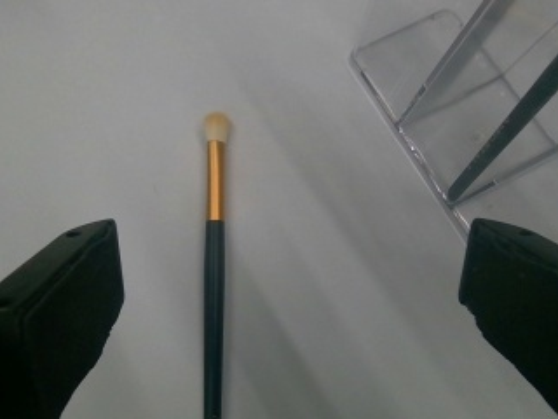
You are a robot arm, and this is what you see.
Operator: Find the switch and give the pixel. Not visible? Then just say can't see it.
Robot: can't see it
